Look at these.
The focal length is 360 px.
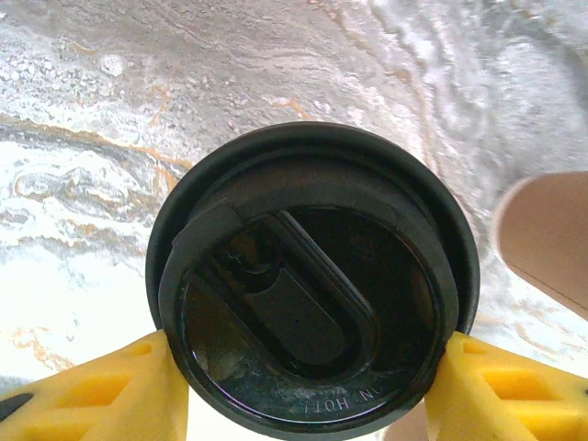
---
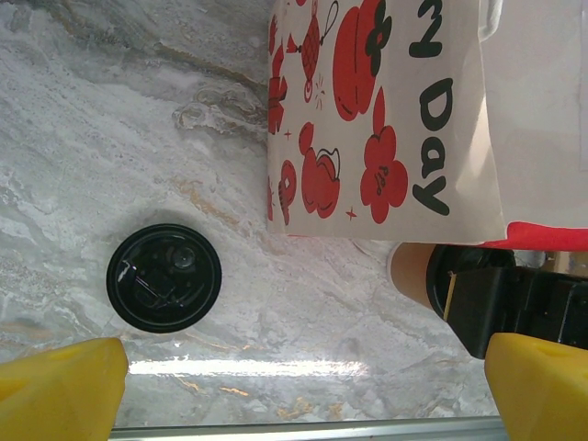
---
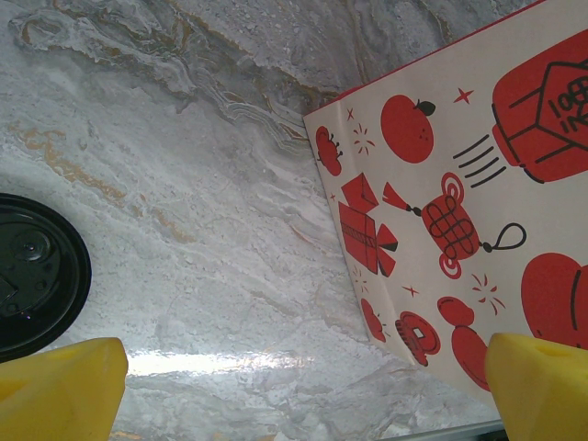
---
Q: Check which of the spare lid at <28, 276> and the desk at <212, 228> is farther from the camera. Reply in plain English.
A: Probably the desk.
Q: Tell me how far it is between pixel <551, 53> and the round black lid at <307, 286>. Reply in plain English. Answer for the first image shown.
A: approx 221 mm
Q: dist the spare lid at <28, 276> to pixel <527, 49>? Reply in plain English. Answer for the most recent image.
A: They're about 272 mm apart.
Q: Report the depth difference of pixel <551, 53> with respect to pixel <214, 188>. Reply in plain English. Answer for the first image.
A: Roughly 119 mm farther from the camera.
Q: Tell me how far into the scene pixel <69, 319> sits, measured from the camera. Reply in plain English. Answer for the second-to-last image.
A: That's 295 mm.
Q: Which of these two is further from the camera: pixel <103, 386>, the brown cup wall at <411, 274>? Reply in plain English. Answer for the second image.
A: The brown cup wall at <411, 274> is deeper.
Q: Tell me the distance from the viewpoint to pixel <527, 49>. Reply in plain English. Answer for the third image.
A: Pixel <527, 49> sits about 136 mm away.
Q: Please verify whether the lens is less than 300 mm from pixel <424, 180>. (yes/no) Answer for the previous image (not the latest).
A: Yes
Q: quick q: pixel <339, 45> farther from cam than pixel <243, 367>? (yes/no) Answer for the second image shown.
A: No
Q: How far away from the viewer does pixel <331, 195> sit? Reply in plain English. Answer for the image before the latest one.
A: Around 189 mm.
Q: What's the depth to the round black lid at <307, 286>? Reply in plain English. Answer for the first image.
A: 81 mm, roughly.
